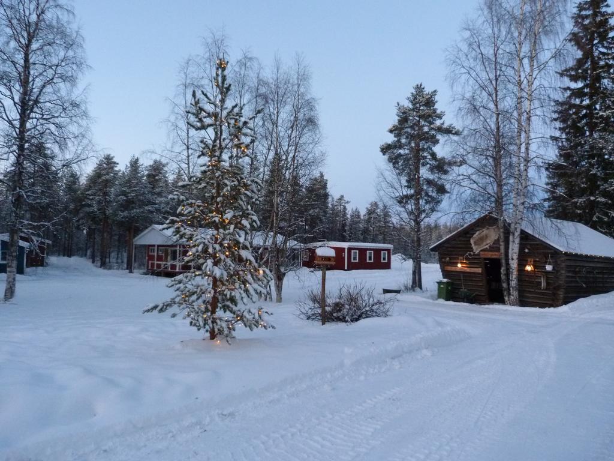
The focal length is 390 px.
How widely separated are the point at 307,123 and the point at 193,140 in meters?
4.62

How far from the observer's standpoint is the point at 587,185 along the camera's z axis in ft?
73.0

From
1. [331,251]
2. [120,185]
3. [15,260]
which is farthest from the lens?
[120,185]

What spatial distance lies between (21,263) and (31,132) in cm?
2105

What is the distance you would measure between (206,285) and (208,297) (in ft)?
0.80

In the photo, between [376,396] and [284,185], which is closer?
[376,396]

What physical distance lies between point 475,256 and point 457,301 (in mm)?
2293

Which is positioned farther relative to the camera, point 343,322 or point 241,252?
point 343,322

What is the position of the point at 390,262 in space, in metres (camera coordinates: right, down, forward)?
(9.59, 3.61, 45.19)

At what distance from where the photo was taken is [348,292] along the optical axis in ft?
37.1

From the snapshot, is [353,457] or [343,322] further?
[343,322]

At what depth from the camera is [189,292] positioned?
6.75 meters

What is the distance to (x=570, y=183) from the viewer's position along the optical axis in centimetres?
2327

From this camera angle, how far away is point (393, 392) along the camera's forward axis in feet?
17.7

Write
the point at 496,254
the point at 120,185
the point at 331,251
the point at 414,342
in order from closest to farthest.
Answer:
the point at 414,342 → the point at 331,251 → the point at 496,254 → the point at 120,185

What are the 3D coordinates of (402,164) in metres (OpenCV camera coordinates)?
(5.72, -3.95, 23.75)

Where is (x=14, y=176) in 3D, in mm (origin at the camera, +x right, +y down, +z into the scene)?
(-10258, -1883, 13836)

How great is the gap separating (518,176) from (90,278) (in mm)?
28999

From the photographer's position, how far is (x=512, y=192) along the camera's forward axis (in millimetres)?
15695

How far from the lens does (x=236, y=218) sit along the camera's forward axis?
7.06m

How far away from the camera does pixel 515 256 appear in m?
15.7

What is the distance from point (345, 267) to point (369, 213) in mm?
26153

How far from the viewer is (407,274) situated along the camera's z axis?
3744 cm
